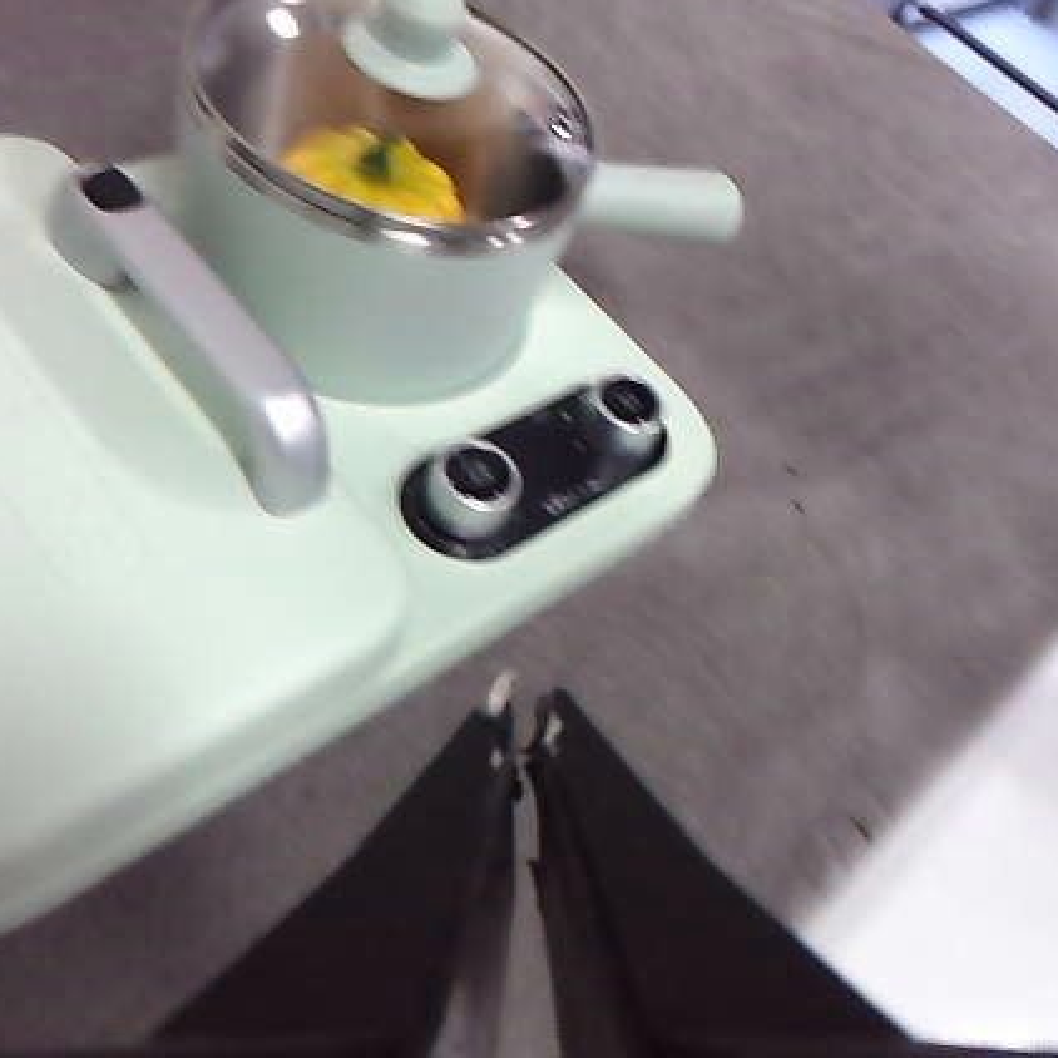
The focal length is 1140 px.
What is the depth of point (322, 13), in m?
0.441
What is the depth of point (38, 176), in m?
0.424
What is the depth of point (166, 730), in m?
0.309
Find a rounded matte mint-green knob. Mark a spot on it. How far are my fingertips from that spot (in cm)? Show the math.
Where the fingertips would meet: pixel (534, 731), depth: about 12.3 cm
Rounded matte mint-green knob: pixel (402, 43), depth: about 40.5 cm
Ahead = object depth - fingertip depth = 40.5 - 12.3 = 28.2 cm
Right of the fingertips: about -4.5 cm
Down from the fingertips: about -17.6 cm
Total distance = sqrt(ahead^2 + right^2 + down^2) = sqrt(28.2^2 + (-4.5)^2 + (-17.6)^2) = 33.5 cm
